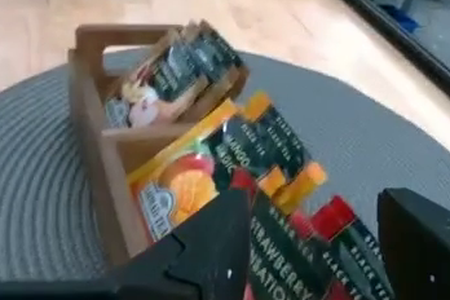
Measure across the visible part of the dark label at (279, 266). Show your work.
True size ≈ 2.4 cm
Edge pixels: (252, 292), (307, 242)
Size in pixels = √((307 - 252)² + (292 - 242)²) = 74 px
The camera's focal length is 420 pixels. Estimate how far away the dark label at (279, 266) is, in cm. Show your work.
Distance = focal length × true size / size in pixels = 420 × 2.4 / 74 = 13.6 cm
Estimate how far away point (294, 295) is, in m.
0.136
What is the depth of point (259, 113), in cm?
21.4
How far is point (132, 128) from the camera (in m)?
0.215
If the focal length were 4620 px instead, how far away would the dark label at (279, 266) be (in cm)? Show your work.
Distance = focal length × true size / size in pixels = 4620 × 2.4 / 74 = 149.8 cm
